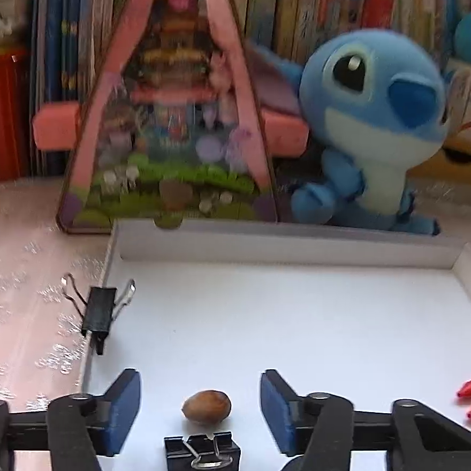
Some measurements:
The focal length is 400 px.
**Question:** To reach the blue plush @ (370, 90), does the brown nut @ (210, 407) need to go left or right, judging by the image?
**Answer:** Right

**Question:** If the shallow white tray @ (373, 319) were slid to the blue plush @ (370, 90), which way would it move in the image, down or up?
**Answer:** Up

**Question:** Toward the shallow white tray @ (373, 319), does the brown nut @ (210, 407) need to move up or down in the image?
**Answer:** Up

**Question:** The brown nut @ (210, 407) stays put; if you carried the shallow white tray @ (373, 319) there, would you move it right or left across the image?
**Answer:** Left

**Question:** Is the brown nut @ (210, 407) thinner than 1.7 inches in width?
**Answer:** Yes

